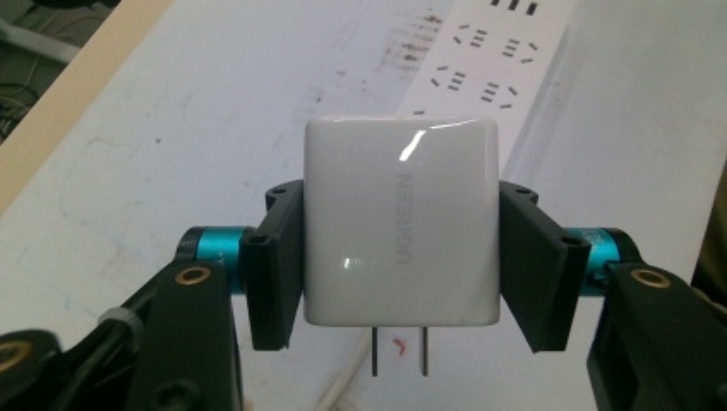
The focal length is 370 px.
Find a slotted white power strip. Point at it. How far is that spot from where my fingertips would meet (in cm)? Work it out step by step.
Where the fingertips would meet: pixel (395, 230), depth ≈ 11.4 cm
Slotted white power strip: pixel (480, 77), depth ≈ 27.0 cm
Forward = object depth - fingertip depth = 27.0 - 11.4 = 15.6 cm
Right of the fingertips ≈ 7.6 cm
Down from the fingertips ≈ -10.1 cm
Distance = √(forward² + right² + down²) = √(15.6² + 7.6² + (-10.1)²) = 20.1 cm
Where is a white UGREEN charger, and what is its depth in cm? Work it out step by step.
Location: (402, 250)
Opposite edges: (402, 119), (402, 326)
Apparent size = 326 - 119 = 207 px
True size ≈ 5.3 cm
Depth = focal length × true size / apparent size = 370 × 5.3 / 207 = 9.5 cm
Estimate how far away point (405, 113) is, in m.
0.270
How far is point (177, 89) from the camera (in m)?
0.347
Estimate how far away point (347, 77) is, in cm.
32.3
